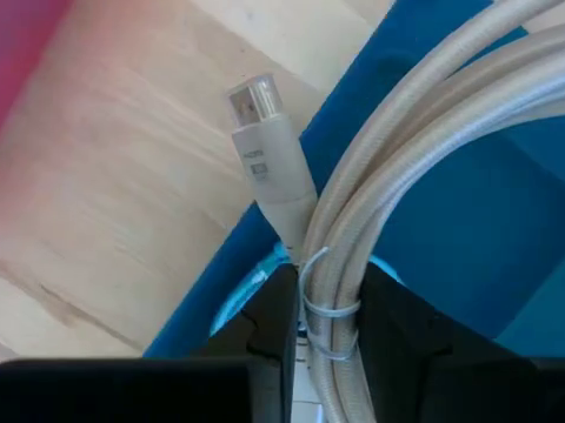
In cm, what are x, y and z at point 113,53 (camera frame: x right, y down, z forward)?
(-9.2, -8.6, 20.5)

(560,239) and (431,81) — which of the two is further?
(560,239)

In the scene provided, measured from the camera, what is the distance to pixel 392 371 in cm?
6.9

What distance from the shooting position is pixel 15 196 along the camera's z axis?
218 millimetres

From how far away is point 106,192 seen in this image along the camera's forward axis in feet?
0.714

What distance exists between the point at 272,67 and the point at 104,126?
99 millimetres

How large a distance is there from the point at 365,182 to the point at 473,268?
0.585 feet

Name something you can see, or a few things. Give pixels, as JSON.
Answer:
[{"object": "bundled white cable", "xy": [443, 129]}]

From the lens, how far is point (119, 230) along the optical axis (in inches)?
8.72

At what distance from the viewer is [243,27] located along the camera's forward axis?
0.204 meters

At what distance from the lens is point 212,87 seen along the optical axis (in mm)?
209

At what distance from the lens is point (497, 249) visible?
0.737 ft

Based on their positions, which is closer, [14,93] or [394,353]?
[394,353]

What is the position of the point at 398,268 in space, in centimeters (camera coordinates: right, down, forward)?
(7.0, 3.4, 22.7)

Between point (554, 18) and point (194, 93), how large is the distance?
0.663ft

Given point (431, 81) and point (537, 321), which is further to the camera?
point (537, 321)

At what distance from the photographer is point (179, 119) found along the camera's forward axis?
0.211 meters

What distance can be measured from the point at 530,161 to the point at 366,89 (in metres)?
0.105
